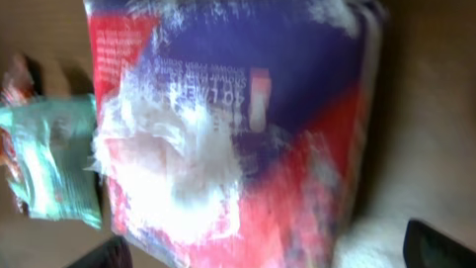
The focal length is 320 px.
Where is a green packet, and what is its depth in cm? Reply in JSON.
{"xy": [48, 127], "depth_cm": 23.7}
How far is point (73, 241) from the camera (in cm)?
34.3
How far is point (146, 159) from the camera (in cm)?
14.6
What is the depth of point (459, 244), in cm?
7.5
